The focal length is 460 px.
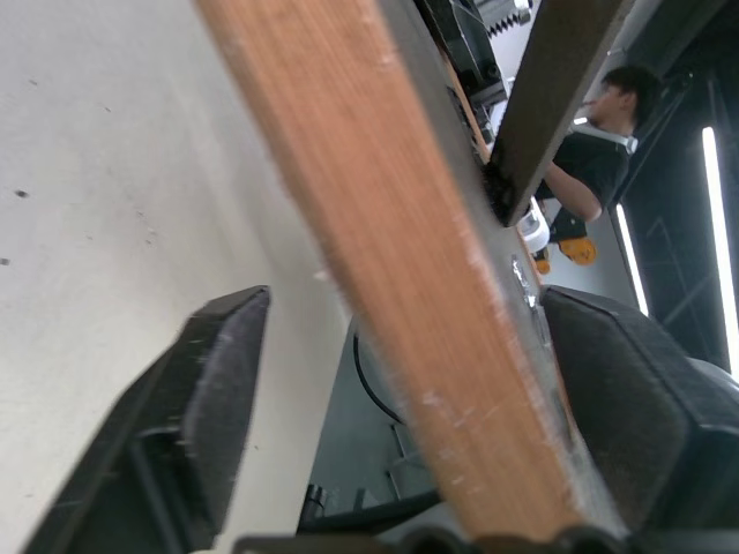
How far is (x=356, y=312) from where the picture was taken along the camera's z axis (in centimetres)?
7.2

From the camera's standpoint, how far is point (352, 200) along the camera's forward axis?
0.07m

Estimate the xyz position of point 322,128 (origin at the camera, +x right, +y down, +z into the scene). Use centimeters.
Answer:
(-0.7, -2.3, 6.8)

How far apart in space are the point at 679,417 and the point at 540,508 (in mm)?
27

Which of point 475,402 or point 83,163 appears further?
point 83,163

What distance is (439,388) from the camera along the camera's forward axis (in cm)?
7.1

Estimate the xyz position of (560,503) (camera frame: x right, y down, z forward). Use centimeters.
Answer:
(3.2, 3.8, 7.6)

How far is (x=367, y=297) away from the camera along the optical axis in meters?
0.07

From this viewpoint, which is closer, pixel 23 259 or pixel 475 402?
pixel 475 402

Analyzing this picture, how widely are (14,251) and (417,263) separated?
13.0 centimetres

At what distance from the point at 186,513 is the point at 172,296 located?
0.466 ft

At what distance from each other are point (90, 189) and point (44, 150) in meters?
0.02

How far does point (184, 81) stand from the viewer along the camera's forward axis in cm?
22.6

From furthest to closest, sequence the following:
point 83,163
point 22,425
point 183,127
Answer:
point 183,127 → point 83,163 → point 22,425

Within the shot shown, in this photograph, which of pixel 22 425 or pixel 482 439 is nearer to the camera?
pixel 482 439

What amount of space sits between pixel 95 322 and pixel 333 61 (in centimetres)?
13.4

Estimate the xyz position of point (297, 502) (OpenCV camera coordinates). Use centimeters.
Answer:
(-4.0, 12.6, 25.3)

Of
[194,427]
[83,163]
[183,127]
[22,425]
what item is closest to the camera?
[194,427]

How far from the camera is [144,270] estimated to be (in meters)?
0.18

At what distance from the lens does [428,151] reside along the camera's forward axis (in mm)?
69

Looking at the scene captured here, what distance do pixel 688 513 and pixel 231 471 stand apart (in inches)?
2.75

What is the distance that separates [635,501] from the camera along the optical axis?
0.223ft

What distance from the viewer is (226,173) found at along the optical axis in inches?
9.78
